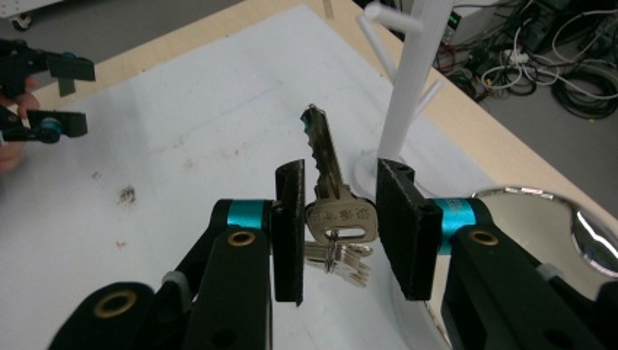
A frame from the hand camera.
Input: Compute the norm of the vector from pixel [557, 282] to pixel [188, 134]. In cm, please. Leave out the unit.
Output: 38
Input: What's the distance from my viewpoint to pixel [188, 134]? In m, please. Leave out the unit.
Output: 0.38
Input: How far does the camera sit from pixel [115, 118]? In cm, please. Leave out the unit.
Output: 40
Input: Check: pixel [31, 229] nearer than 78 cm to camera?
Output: yep
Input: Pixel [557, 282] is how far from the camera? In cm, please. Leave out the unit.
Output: 6
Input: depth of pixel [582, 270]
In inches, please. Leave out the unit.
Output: 8
